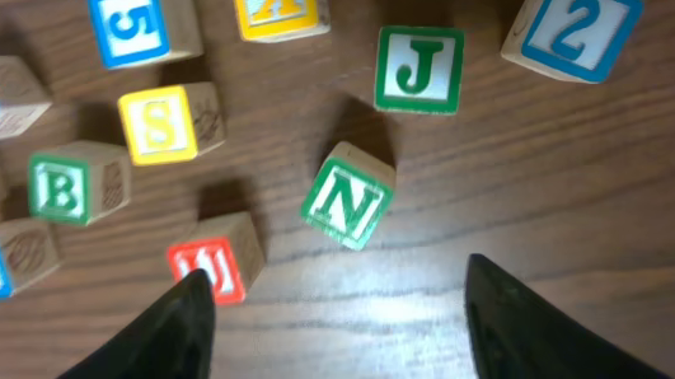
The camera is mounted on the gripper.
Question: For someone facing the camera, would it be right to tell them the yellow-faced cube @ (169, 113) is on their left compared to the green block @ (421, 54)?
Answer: No

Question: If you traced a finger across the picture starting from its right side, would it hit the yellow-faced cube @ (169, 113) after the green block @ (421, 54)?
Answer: Yes

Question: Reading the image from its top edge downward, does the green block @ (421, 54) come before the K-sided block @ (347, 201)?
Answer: Yes

